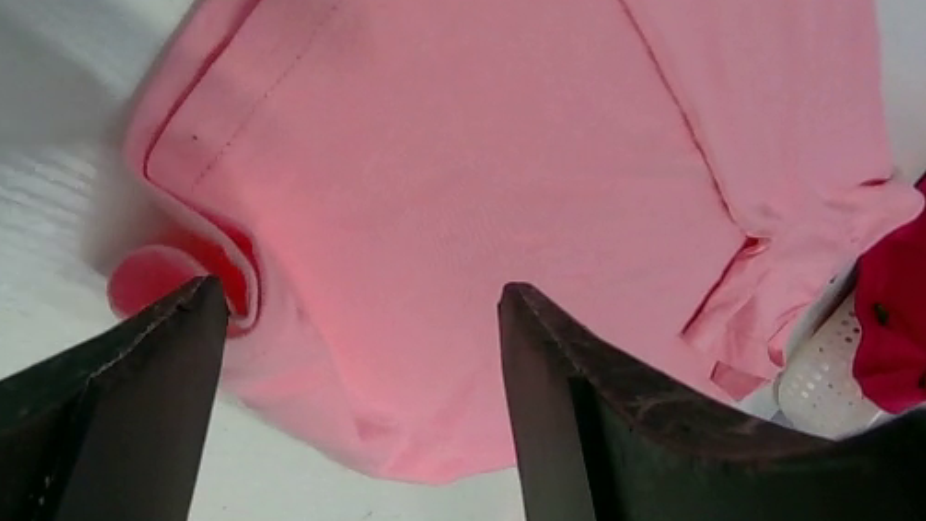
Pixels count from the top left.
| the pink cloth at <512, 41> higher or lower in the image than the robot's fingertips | higher |
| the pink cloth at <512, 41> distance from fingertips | 0.107 meters |
